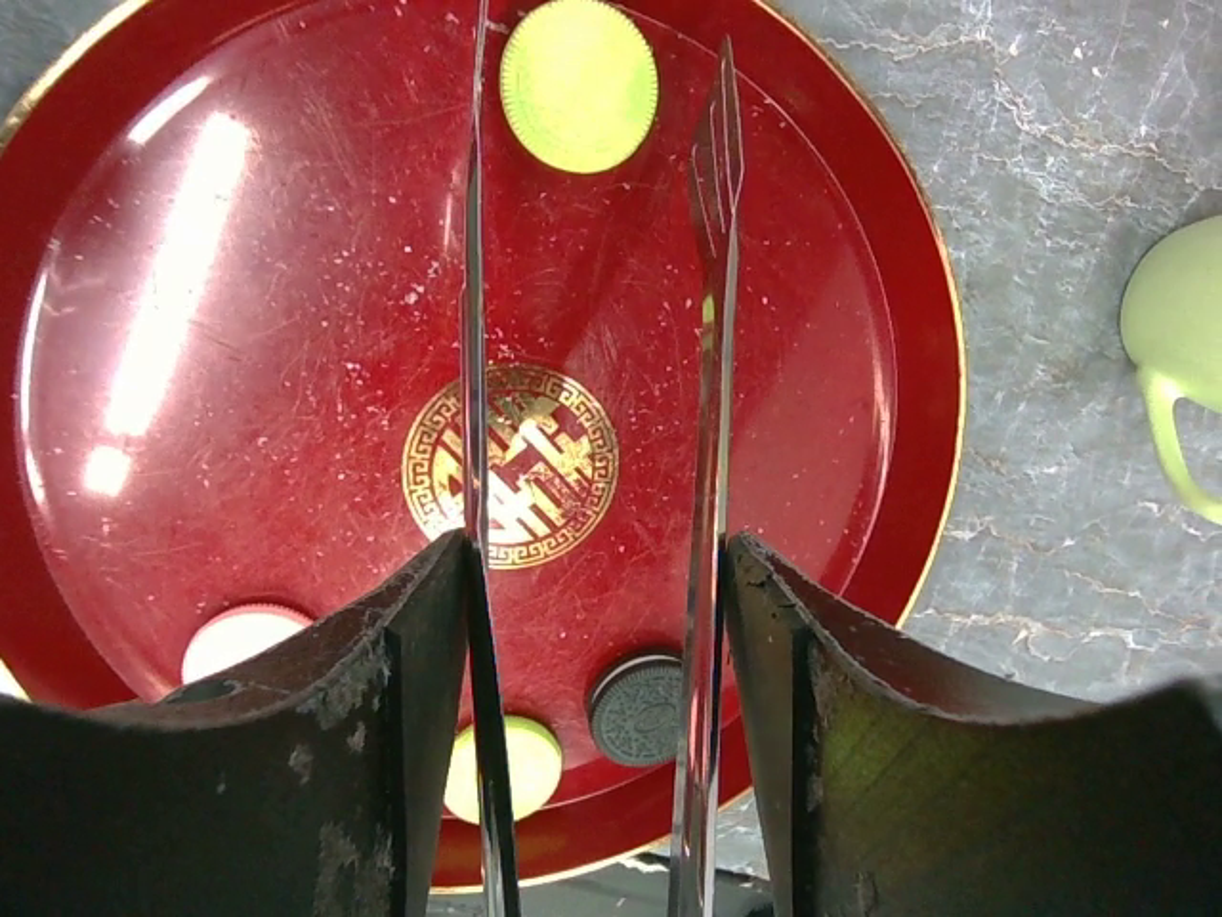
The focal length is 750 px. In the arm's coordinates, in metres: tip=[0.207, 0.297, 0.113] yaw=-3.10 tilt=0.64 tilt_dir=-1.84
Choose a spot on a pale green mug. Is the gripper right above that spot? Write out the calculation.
Pale green mug: pixel (1173, 297)
Spot straight below the gripper: (528, 433)
Error right in the picture ~ 0.229 m
Error up in the picture ~ 0.041 m
Picture right, in the arm's axes = (cos(yaw), sin(yaw)) = (cos(-3.10), sin(-3.10)) = (-0.999, -0.042)
Picture up, in the arm's axes = (-sin(yaw), cos(yaw)) = (0.042, -0.999)
Move = error right * picture right + error up * picture up = 0.229 * (-0.999, -0.042) + 0.041 * (0.042, -0.999) = (-0.227, -0.051) m
New position = tip + move = (0.207, 0.297) + (-0.227, -0.051) = (-0.020, 0.246) m
Distance to move = sqrt((-0.227)**2 + (-0.051)**2) = 0.233 m
Lined up (within 0.02 m)? 0.233 >= 0.02, so no
